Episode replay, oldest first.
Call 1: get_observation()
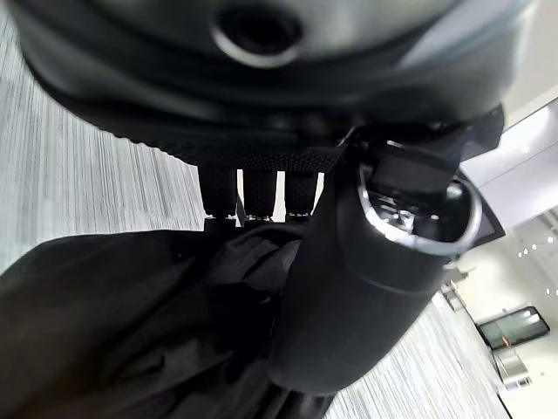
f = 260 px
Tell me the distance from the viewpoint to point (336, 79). I'd say 5.3 centimeters.
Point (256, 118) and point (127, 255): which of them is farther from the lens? I think point (127, 255).
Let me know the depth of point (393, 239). Close to 6.3 centimeters.
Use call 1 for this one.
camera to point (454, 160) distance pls About 6.8 centimeters.
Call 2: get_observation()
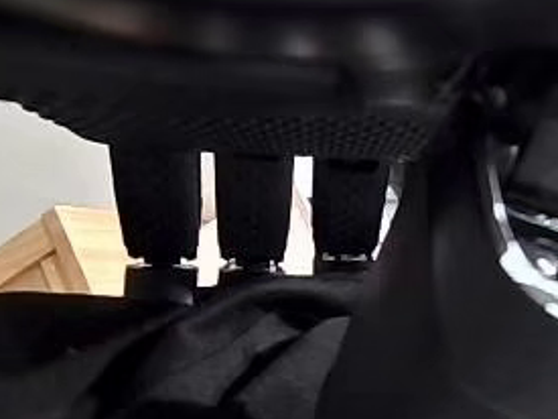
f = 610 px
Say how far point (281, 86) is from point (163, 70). Approximately 1.3 centimeters.
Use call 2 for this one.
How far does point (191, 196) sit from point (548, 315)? Around 9.6 centimeters.
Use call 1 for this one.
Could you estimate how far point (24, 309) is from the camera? 9.9 centimeters from the camera.
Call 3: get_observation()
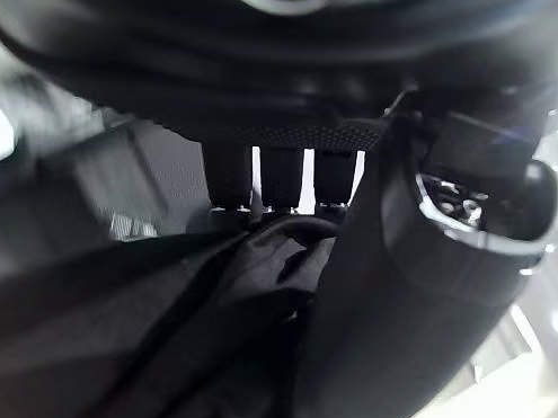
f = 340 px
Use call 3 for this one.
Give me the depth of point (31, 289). It's about 10.1 centimeters away.
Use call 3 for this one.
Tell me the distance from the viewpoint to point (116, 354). Somewhere near 9.3 centimeters.
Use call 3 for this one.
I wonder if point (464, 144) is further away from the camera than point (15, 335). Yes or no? no
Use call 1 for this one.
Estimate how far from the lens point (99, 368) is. 9.4 centimeters.
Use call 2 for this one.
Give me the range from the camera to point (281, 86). 7.1 centimeters, roughly.
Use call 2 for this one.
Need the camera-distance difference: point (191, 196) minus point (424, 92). 7.3 centimeters farther.
